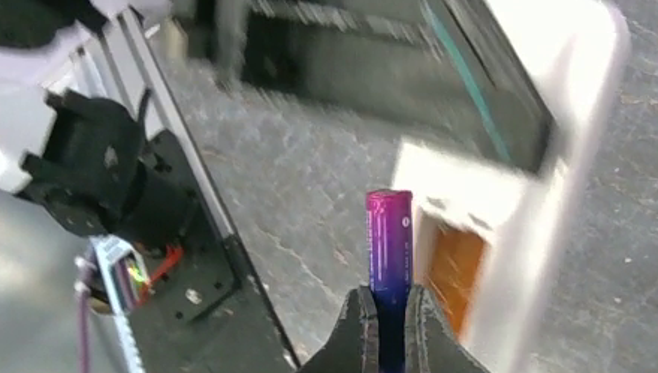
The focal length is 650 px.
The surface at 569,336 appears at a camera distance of 37.5 cm.
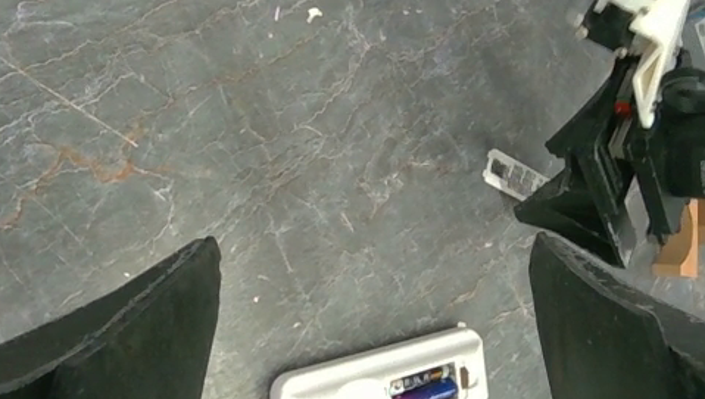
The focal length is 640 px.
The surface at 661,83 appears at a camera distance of 30.3 cm.
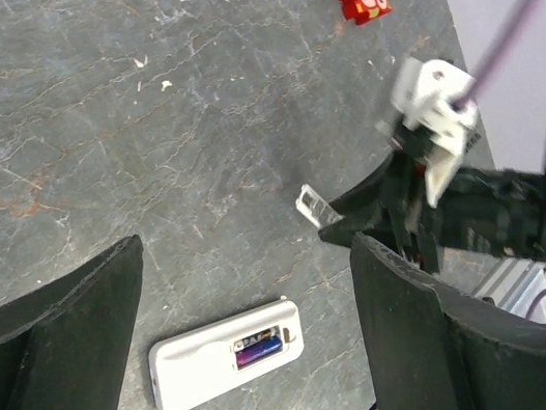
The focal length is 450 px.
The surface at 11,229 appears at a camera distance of 26.0 cm.
